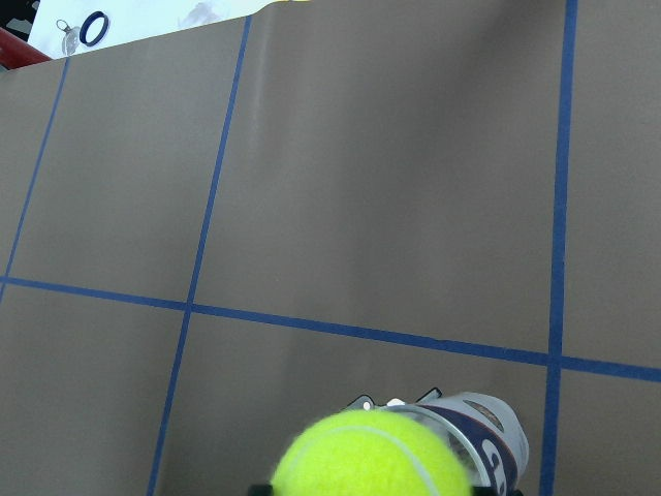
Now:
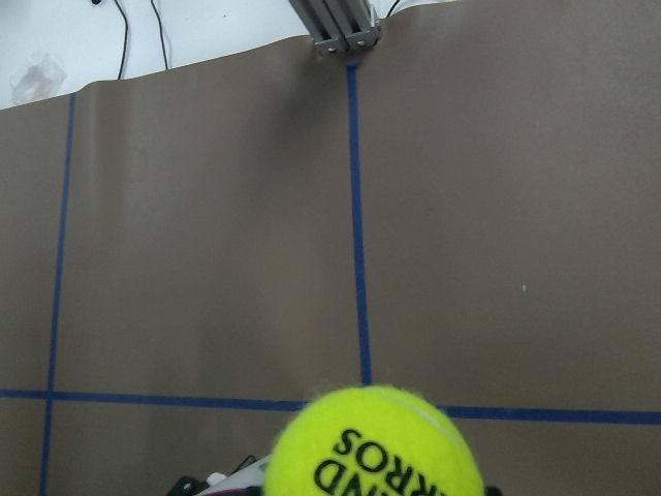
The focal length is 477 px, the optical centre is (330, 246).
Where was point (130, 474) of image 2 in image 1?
[263, 395]
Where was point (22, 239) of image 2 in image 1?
[179, 154]
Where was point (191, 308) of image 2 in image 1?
[351, 233]
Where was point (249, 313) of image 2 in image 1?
[417, 243]
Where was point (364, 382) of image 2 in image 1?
[551, 330]
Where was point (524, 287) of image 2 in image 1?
out of view
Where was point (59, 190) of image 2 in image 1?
[222, 109]
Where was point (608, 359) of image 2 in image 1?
out of view
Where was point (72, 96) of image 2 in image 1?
[248, 19]
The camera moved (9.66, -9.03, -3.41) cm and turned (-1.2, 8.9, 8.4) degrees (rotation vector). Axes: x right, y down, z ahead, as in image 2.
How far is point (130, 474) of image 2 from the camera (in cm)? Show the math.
Match in image 1: (263, 395)
Lens distortion: small
With the camera's turn undone = (263, 395) rotated by (1.2, -8.9, -8.4) degrees = (209, 402)
Parallax in x = 209 − 130 = 79 px
Pixels from centre = 209 − 330 = -121 px
Depth = (focal length × move right − pixels from centre × move ahead) / parallax = (477 × 9.66 − (-121) × (-3.41)) / 79 = (4607.82 − 412.61) / 79 = 4195.21 / 79 = 53.1 cm
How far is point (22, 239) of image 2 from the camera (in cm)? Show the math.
Match in image 1: (179, 154)
Lens distortion: small
With the camera's turn undone = (179, 154) rotated by (1.2, -8.9, -8.4) degrees = (78, 167)
Parallax in y = 167 − 239 = -72 px
Pixels from centre = 167 − 246 = -79 px
Depth = (focal length × move down − pixels from centre × move ahead) / parallax = (477 × (-9.03) − (-79) × (-3.41)) / (-72) = (-4307.31 − 269.39) / (-72) = -4576.7 / (-72) = 63.6 cm
